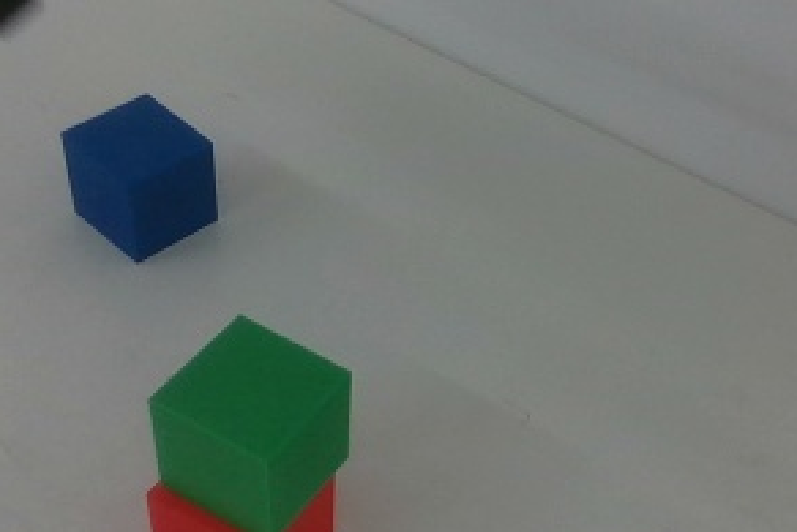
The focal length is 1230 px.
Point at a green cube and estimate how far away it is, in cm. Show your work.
Position in the image: (249, 410)
Opposite edges: (172, 380), (332, 473)
Size in pixels = √((332 − 172)² + (473 − 380)²) = 185 px
True size ≈ 7.0 cm
Distance = focal length × true size ÷ size in pixels = 1230 × 7.0 ÷ 185 = 46.5 cm
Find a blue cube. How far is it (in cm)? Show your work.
Position in the image: (140, 167)
Opposite edges: (109, 109), (175, 241)
Size in pixels = √((175 − 109)² + (241 − 109)²) = 148 px
True size ≈ 7.3 cm
Distance = focal length × true size ÷ size in pixels = 1230 × 7.3 ÷ 148 = 60.7 cm
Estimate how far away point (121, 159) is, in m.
0.60
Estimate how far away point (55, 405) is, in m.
0.56
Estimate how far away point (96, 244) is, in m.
0.63
